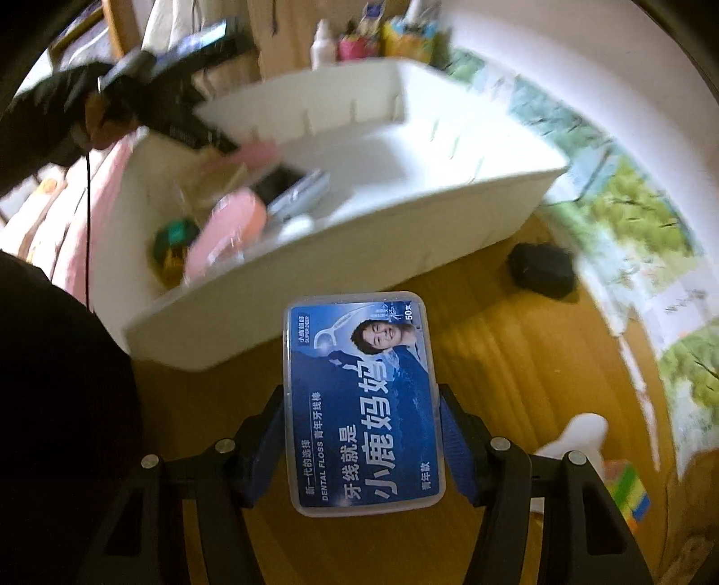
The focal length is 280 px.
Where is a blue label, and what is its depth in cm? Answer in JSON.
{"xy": [363, 417], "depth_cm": 9.8}
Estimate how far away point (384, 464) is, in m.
0.092
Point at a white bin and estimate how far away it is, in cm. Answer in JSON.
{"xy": [435, 175], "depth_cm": 24.5}
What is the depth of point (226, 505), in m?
0.049
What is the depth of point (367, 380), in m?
0.104
